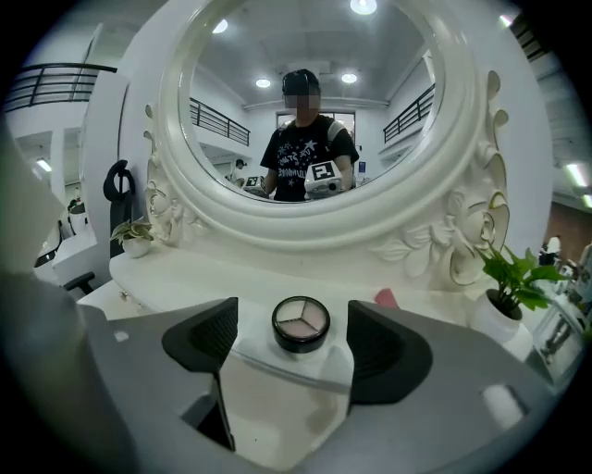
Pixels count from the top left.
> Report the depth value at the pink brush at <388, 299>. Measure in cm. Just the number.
12.7
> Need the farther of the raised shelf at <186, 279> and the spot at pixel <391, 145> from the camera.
spot at pixel <391, 145>
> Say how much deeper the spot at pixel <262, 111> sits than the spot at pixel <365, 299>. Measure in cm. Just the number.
355.5
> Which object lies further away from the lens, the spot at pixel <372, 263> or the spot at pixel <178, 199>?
spot at pixel <178, 199>
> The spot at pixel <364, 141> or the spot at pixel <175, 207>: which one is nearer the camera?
spot at pixel <175, 207>
